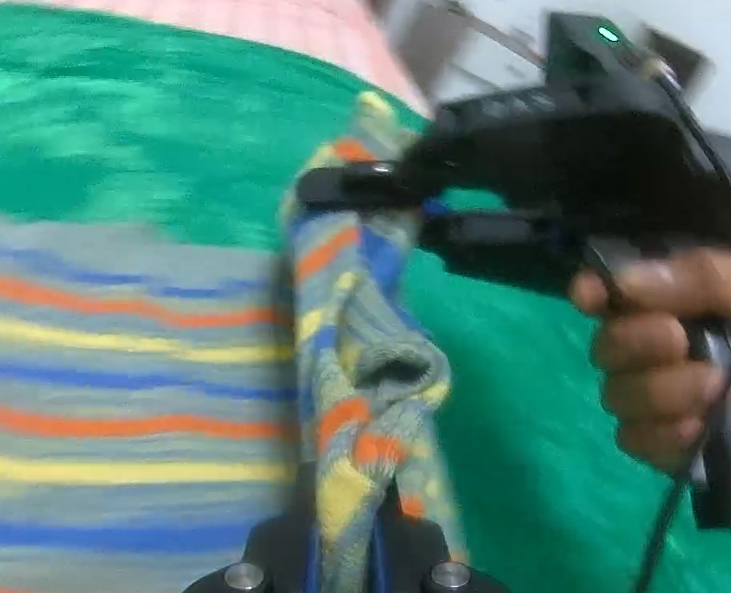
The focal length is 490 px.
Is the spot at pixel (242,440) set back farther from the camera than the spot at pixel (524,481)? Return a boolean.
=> false
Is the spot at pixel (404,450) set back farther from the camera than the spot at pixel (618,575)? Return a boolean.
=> false
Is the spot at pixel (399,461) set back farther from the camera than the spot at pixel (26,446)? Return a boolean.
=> false
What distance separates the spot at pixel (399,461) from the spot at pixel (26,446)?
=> 13.9 cm
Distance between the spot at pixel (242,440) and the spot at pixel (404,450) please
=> 10.7 cm
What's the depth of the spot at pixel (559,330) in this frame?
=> 41.9 cm
